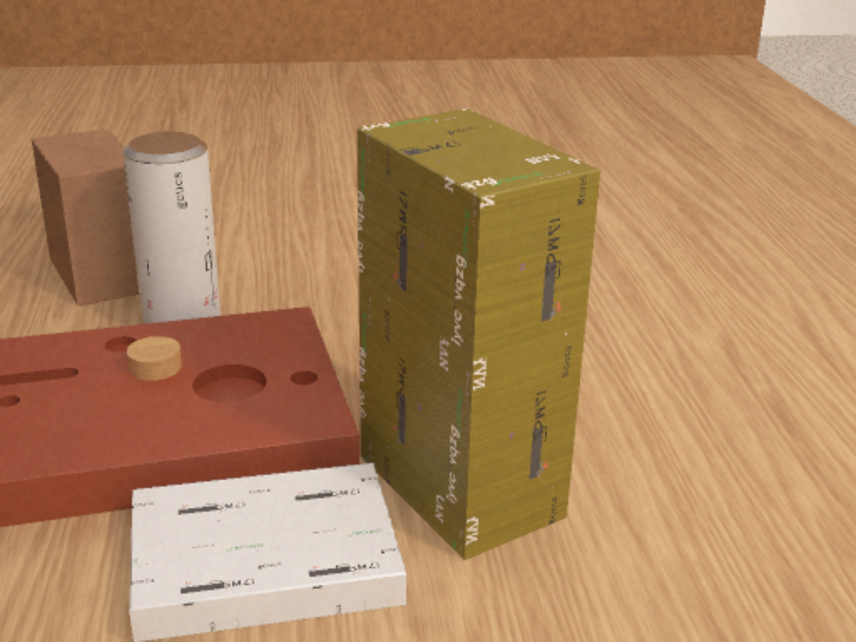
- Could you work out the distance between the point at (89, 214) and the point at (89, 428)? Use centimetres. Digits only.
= 22
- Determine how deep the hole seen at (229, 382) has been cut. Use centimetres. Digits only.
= 1
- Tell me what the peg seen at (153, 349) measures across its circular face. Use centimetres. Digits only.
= 3
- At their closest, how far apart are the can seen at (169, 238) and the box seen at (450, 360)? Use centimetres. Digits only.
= 18
